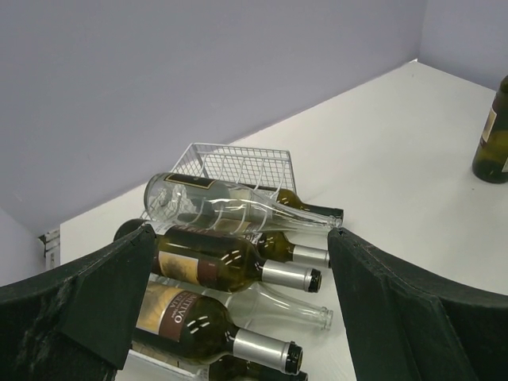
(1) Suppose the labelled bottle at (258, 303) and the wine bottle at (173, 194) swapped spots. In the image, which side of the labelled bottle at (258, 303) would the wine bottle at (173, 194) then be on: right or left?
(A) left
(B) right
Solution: (B) right
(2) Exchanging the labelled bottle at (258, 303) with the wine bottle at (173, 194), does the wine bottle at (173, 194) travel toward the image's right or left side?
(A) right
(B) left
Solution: (A) right
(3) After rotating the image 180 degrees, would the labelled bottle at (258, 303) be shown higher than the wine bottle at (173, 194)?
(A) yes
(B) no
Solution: (A) yes
